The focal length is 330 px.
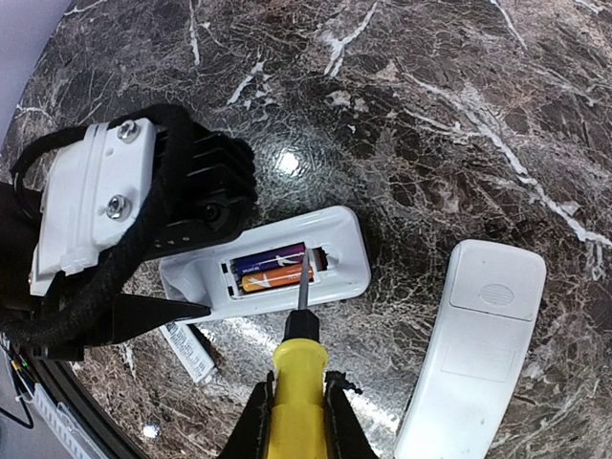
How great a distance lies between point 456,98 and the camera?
6.64 inches

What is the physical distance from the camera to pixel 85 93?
0.28m

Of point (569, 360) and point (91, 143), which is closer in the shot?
point (91, 143)

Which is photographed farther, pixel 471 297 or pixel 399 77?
pixel 399 77

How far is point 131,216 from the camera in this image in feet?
0.25

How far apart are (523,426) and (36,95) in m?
0.62

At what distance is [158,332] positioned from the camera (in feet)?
0.74

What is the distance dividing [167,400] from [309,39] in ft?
0.94

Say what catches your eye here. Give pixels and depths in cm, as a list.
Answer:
- screwdriver [297,382]: 8.8 cm

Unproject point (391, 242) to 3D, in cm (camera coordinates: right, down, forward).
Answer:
(5.3, 0.7, 17.7)

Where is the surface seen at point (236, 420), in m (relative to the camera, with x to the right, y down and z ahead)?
(-0.042, 0.132, 0.200)

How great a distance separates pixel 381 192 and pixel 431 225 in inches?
1.34

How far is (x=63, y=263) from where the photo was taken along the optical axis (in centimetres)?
7.8

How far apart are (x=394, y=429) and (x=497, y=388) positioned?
67 millimetres

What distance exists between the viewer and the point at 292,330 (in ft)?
0.36

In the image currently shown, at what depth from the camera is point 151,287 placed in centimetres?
22.9

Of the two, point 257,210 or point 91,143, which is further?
point 257,210

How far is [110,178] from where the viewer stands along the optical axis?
0.08 m
